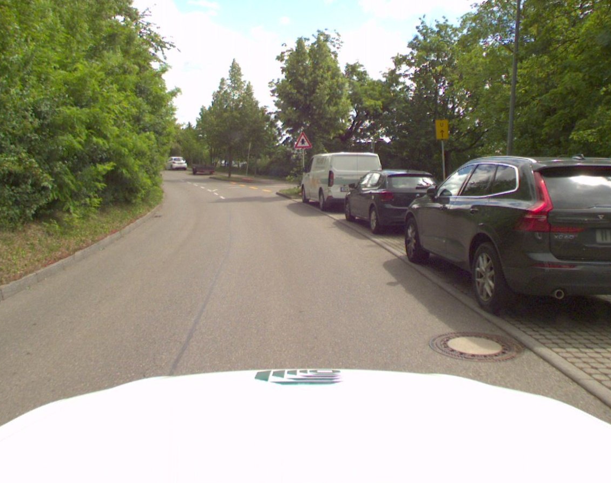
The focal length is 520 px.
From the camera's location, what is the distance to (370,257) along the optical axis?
907 cm

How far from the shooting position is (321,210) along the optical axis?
17643 mm

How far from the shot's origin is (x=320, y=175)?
58.8 ft

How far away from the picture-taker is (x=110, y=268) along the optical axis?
27.8 feet

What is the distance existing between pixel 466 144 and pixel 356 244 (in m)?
40.2

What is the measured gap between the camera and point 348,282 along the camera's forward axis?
23.8 ft

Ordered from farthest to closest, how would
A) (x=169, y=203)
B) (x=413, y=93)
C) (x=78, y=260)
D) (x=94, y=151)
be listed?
1. (x=413, y=93)
2. (x=169, y=203)
3. (x=94, y=151)
4. (x=78, y=260)

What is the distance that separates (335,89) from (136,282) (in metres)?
18.6

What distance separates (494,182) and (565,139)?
16408 mm

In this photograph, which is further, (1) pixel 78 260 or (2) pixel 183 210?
(2) pixel 183 210

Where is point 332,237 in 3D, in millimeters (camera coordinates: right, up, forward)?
(578, 116, 11569)

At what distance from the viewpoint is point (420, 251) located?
8.30 m

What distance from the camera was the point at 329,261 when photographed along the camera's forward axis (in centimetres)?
886

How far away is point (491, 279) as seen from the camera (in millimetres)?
5590

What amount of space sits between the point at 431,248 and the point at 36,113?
6804 millimetres

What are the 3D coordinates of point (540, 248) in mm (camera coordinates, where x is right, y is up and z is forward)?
(2024, -44, 4630)

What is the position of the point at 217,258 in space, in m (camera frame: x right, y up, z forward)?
(-1.53, -0.28, 9.18)

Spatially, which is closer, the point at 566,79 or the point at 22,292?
the point at 22,292

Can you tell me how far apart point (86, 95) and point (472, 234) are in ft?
29.0

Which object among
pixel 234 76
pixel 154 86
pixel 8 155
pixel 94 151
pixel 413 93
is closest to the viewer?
pixel 8 155

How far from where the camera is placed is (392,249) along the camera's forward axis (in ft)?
31.8

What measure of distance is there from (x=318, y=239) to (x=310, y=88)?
48.8 ft

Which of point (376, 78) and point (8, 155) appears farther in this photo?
point (376, 78)
